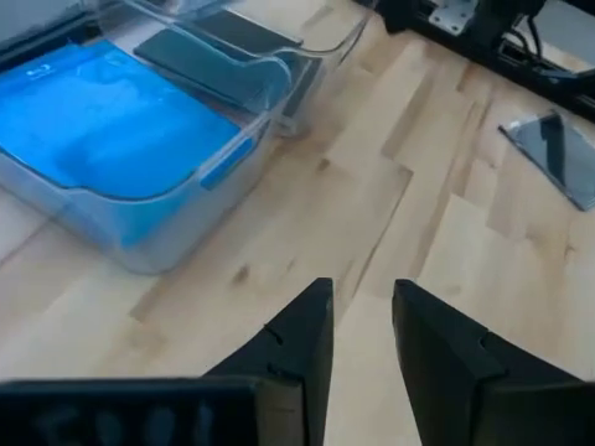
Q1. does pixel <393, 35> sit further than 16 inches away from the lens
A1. yes

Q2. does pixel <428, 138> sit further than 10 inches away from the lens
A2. yes

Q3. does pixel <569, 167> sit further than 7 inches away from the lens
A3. yes

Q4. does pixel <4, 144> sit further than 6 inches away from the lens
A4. yes

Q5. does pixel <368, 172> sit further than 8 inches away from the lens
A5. yes

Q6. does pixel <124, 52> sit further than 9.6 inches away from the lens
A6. yes

